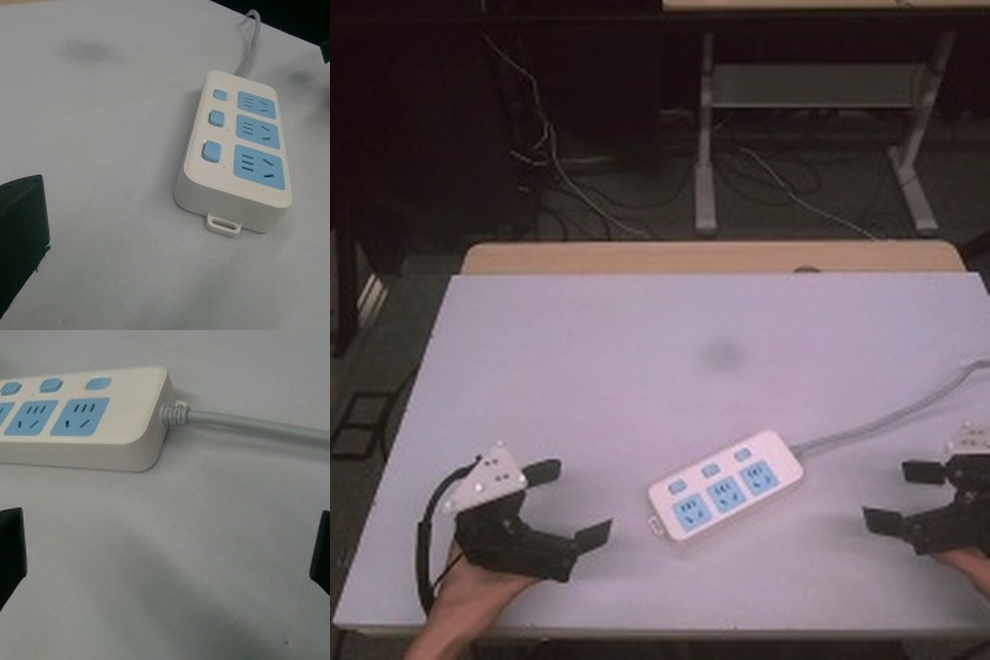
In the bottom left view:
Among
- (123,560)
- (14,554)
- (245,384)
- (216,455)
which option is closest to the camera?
(14,554)

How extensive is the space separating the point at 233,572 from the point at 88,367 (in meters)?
0.23

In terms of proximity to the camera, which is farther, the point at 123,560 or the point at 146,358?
the point at 146,358

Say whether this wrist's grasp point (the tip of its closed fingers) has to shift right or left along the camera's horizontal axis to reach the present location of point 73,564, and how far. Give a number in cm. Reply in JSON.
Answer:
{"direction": "left", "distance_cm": 5.1}

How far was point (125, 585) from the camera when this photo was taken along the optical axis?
155mm

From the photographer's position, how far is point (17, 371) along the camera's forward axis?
312 millimetres

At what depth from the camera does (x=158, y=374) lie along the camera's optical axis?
7.64 inches

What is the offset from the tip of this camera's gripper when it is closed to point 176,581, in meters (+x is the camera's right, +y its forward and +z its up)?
(0.007, 0.037, -0.036)

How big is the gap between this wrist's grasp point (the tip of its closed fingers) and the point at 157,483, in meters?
0.07

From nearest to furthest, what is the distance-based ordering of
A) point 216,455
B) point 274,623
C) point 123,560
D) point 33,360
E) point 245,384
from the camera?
point 274,623
point 123,560
point 216,455
point 245,384
point 33,360

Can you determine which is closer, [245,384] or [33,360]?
[245,384]

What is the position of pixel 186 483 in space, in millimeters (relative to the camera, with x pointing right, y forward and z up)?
(12, 180, 7)

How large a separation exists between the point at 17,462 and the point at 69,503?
2.63 inches

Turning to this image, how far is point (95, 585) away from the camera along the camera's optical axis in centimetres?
15.9

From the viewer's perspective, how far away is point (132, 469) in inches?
7.43

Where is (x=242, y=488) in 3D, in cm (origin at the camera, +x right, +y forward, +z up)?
(4.2, 16.9, 0.3)

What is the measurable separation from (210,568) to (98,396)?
0.13m

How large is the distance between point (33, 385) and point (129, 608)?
185mm

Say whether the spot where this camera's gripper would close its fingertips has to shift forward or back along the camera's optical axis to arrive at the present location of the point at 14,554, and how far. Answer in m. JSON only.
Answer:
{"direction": "back", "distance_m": 0.030}

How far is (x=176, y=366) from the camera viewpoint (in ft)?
0.80

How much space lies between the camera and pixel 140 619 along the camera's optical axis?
0.14 meters

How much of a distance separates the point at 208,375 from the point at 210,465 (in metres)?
0.08

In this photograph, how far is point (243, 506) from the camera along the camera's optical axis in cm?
16.3

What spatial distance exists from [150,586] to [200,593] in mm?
25

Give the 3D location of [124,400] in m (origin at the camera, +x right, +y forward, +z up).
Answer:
(-0.026, 0.188, 0.060)

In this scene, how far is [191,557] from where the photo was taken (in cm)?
15.4
